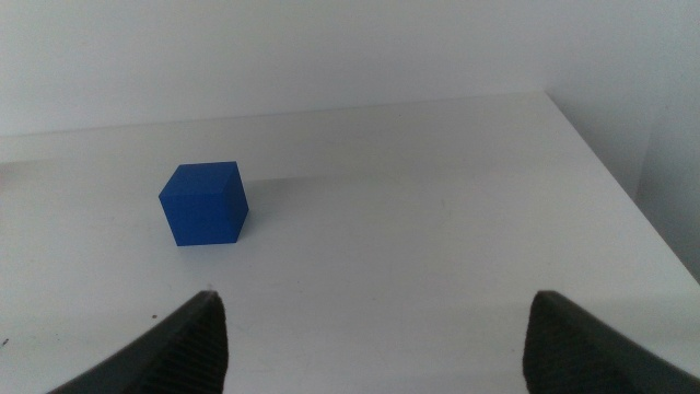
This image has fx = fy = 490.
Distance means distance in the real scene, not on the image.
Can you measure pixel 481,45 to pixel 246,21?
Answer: 28.5 cm.
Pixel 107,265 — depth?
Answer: 40.4 cm.
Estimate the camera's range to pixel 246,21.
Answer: 59.6 cm.
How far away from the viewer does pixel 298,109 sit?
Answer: 65.8 cm.
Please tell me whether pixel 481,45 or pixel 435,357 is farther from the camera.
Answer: Pixel 481,45.
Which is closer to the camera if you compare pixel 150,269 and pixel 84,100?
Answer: Pixel 150,269.
